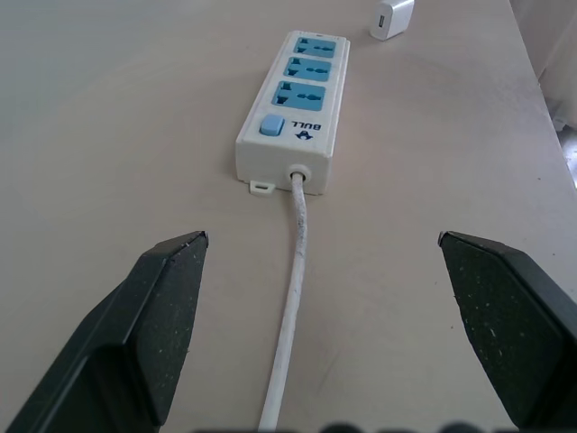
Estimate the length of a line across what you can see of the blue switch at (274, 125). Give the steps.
True size ≈ 1.3 cm
Opposite edges: (262, 122), (283, 128)
Size in the image = √((283 − 262)² + (128 − 122)²) = 22 px
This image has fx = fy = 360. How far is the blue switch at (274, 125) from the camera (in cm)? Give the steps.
Distance from the camera = focal length × true size / size in the image = 360 × 1.3 / 22 = 21.3 cm
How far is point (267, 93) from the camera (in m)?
0.237
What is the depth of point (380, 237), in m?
0.204
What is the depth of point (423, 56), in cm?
37.4
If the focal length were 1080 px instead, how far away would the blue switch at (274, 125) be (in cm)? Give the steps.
Distance from the camera = focal length × true size / size in the image = 1080 × 1.3 / 22 = 63.8 cm
